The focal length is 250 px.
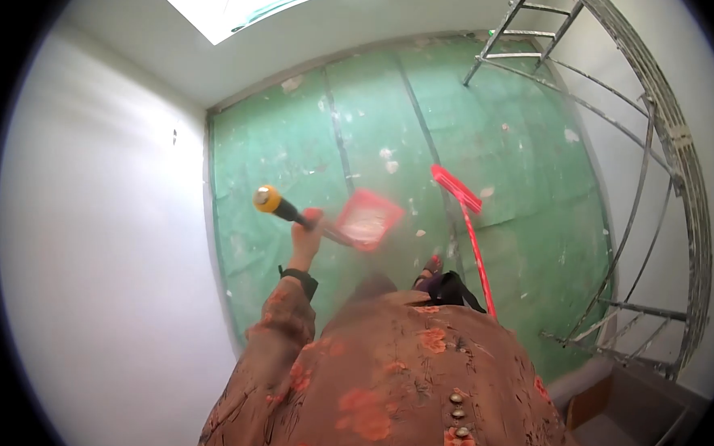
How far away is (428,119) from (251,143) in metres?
1.198

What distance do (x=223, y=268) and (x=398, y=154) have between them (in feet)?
4.447

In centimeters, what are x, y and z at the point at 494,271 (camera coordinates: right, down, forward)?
(76.9, 27.1, 122.3)

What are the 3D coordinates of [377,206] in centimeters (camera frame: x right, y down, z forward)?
(10.2, -8.0, 122.8)

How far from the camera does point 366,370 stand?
0.198m

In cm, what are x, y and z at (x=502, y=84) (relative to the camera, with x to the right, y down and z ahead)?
(94.9, -93.8, 125.9)

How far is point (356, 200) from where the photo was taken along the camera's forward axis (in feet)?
3.922

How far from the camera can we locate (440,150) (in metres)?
1.336

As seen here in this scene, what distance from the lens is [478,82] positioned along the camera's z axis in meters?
1.306

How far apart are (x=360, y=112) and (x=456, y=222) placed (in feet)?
2.849

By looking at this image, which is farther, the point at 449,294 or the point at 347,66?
the point at 347,66

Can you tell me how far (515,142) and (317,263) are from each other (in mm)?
1402

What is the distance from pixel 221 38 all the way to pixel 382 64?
1.076 metres

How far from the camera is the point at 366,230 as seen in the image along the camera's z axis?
1.168 metres

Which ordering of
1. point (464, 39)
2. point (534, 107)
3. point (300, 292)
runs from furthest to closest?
1. point (464, 39)
2. point (534, 107)
3. point (300, 292)

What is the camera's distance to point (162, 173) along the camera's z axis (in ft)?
4.335

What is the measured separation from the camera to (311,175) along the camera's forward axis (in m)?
1.475

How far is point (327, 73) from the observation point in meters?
1.515

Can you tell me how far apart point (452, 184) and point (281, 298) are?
889 mm

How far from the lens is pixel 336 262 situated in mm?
1390

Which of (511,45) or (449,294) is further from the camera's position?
(511,45)

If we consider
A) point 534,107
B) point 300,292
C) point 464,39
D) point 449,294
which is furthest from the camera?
point 464,39

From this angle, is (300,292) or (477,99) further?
(477,99)
